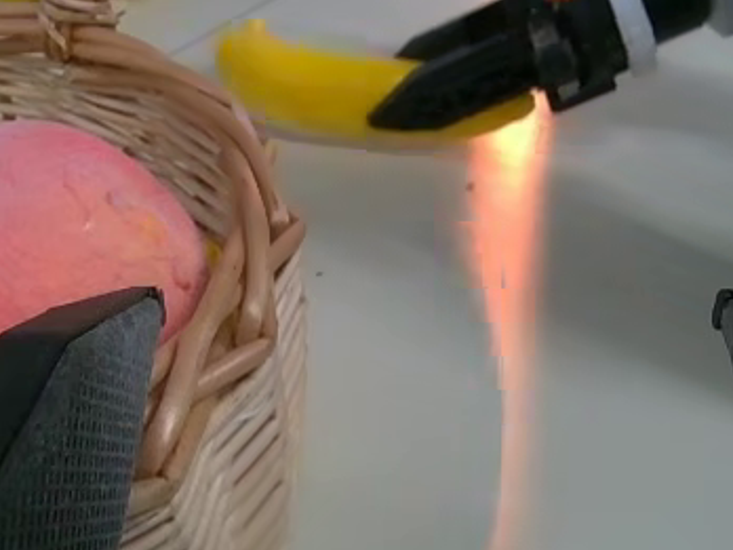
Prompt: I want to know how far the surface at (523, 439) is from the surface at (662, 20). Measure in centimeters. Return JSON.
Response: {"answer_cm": 17}

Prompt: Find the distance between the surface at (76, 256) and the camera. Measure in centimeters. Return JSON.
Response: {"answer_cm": 14}

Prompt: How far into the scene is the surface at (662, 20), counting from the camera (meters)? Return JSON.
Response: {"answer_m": 0.31}

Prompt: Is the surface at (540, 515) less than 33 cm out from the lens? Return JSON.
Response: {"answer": true}

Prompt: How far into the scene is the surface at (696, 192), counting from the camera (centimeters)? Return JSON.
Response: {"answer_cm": 35}

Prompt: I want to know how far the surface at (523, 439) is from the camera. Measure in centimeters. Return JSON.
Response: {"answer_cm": 25}

